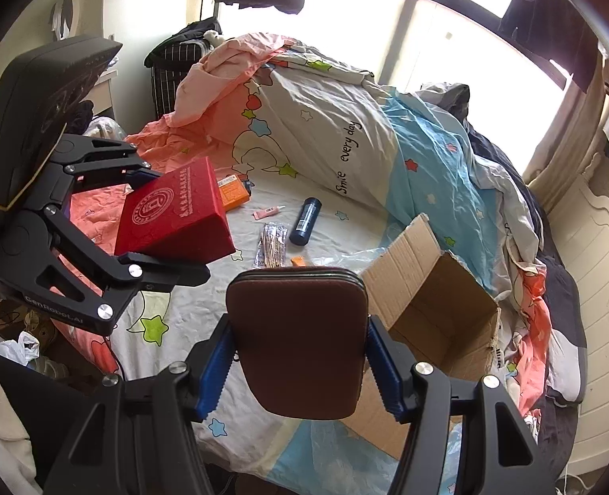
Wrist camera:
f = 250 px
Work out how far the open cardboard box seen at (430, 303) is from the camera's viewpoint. Its depth is about 17.9 in.
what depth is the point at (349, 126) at The depth is 22.0 in.
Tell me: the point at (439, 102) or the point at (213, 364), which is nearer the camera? The point at (213, 364) is closer.
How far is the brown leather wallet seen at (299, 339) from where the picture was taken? 3.9 in or so.
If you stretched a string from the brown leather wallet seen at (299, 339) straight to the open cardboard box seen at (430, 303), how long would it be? My estimate is 17.7 in.
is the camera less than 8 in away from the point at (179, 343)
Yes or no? No
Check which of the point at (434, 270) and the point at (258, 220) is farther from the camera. The point at (258, 220) is further.
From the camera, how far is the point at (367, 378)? 9.2 in, roughly.
